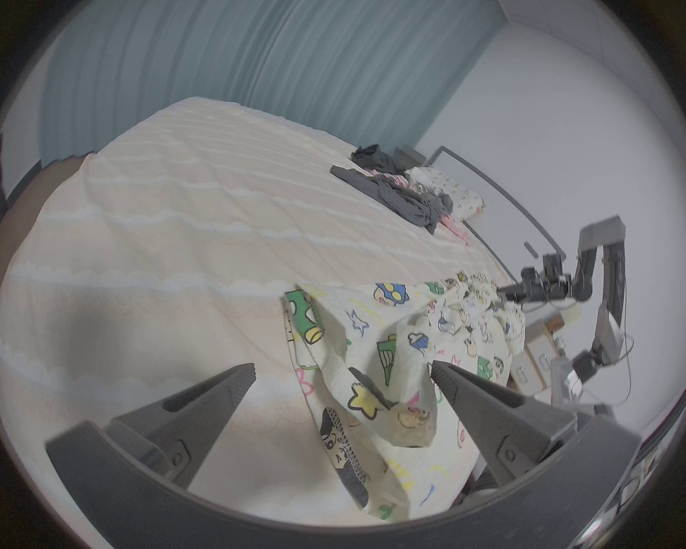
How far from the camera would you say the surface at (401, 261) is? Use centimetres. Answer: The depth is 30.1 centimetres.
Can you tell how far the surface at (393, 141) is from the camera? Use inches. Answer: 63.4 inches from the camera.
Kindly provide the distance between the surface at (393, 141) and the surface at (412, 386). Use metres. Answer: Around 2.141 metres.
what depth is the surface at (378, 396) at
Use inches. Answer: Roughly 4.0 inches.
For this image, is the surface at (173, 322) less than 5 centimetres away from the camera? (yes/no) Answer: no
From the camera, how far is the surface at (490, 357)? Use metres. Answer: I'd estimate 0.221 metres.
